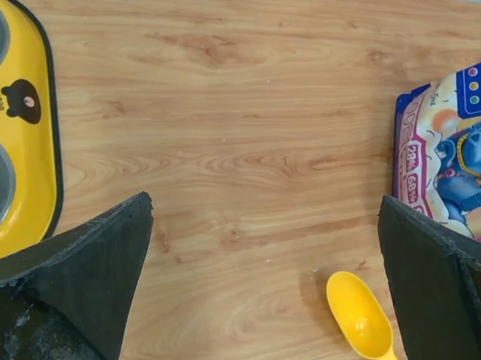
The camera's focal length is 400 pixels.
> Quick check: fingertips to the yellow scoop, along the approach axis, how far?
a: 9 centimetres
b: 19 centimetres
c: 4 centimetres
a: 9 centimetres
> On which side, left or right, of the fingers is the yellow scoop?
a: right
b: left
a: right
